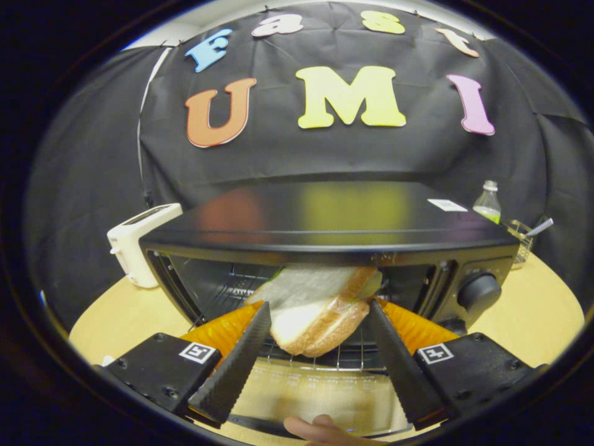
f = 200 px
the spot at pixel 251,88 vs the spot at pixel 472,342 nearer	The spot at pixel 472,342.
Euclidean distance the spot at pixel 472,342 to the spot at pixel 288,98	72.8cm.
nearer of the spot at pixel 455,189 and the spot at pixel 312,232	The spot at pixel 312,232.
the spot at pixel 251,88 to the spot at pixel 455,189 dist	79.3cm.
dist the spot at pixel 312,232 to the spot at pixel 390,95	64.7cm.
